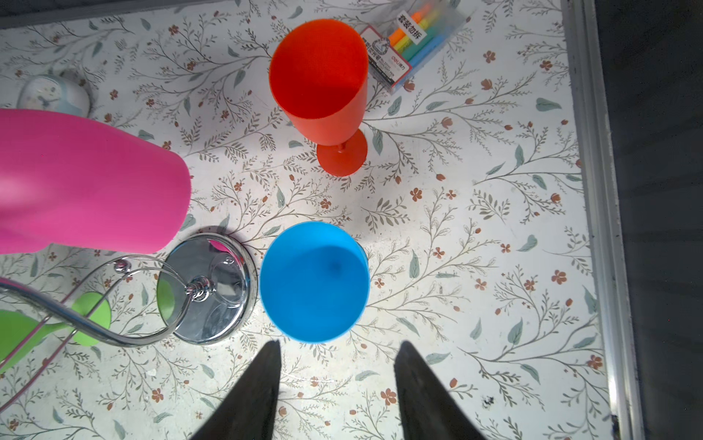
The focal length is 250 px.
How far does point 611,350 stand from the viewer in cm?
29.3

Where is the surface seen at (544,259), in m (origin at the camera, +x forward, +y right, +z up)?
(0.311, 0.262, -0.053)

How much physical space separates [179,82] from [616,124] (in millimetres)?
673

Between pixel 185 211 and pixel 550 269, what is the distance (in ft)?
1.346

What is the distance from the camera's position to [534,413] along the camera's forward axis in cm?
29.4

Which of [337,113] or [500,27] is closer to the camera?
[337,113]

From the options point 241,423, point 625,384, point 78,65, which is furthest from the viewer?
point 78,65

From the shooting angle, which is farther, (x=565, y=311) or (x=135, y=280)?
(x=135, y=280)

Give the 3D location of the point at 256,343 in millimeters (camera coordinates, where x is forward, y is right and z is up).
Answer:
(347, -116, -170)

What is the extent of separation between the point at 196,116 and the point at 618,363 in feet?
2.155

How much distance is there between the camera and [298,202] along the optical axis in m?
0.363

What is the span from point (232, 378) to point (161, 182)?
292mm

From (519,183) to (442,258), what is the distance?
138 millimetres

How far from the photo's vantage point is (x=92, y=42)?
44.4 centimetres

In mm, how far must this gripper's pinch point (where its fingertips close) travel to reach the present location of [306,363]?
281

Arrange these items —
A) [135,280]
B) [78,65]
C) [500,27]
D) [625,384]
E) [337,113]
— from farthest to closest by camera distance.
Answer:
1. [78,65]
2. [135,280]
3. [500,27]
4. [625,384]
5. [337,113]

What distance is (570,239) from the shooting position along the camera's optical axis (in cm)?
31.0

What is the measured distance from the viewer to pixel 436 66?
359 mm

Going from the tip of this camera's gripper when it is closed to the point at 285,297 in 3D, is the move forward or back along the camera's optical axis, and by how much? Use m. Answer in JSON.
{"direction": "forward", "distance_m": 0.116}

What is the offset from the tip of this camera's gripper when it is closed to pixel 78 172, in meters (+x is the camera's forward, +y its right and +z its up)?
(0.042, -0.143, 0.072)

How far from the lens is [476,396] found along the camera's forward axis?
30.3 cm

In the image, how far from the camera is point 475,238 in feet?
1.067

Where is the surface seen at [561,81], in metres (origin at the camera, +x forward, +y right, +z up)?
(0.334, 0.304, 0.168)

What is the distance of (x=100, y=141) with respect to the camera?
148 millimetres

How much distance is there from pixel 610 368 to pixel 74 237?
52.5 cm

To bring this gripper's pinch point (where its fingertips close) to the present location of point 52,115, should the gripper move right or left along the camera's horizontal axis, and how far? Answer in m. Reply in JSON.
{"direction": "left", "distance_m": 0.161}

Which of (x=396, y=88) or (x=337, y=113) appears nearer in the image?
(x=337, y=113)
